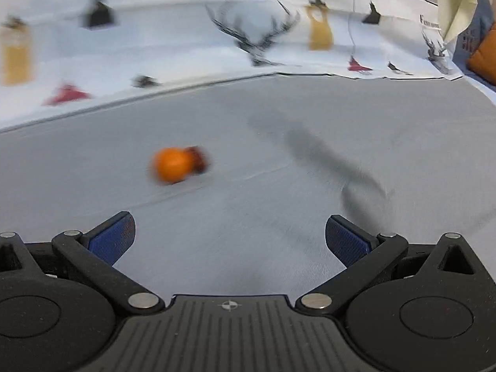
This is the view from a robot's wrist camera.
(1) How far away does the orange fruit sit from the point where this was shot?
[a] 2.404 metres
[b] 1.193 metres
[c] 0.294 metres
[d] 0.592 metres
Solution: c
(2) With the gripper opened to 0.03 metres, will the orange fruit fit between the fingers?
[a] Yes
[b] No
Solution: b
